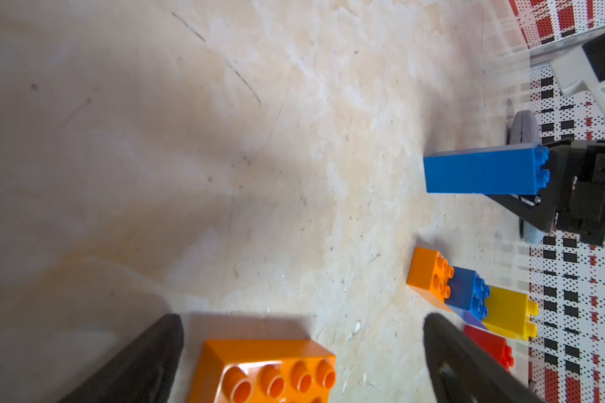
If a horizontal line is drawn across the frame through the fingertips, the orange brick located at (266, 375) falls below it.
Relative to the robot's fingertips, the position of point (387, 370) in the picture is lower.
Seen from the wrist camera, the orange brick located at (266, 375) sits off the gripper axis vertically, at 0.02 m down.
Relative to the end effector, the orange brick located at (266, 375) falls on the left.
